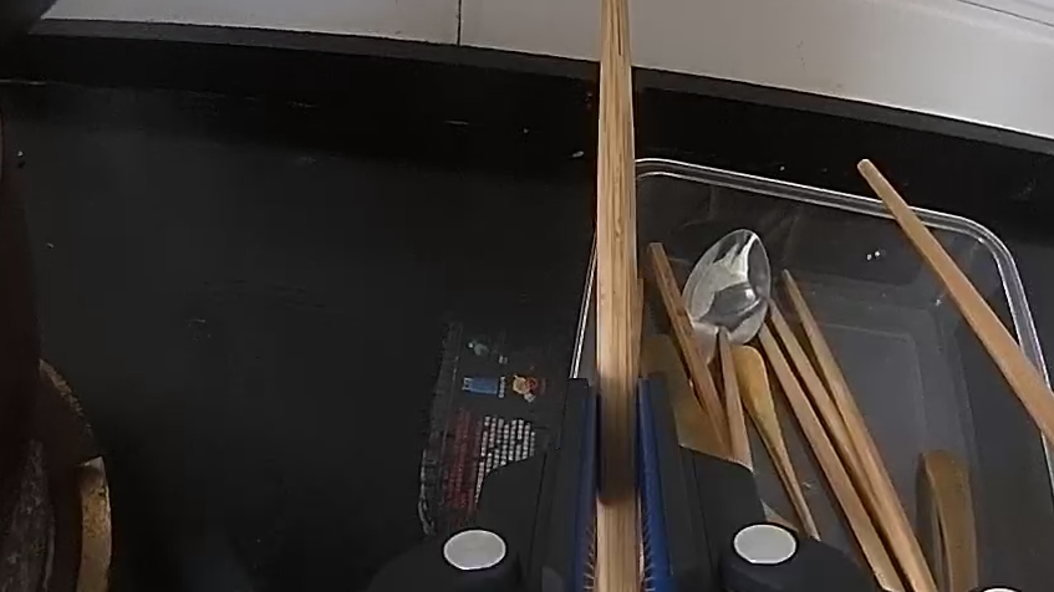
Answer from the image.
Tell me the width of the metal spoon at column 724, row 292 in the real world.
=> Around 40 mm, I'd say.
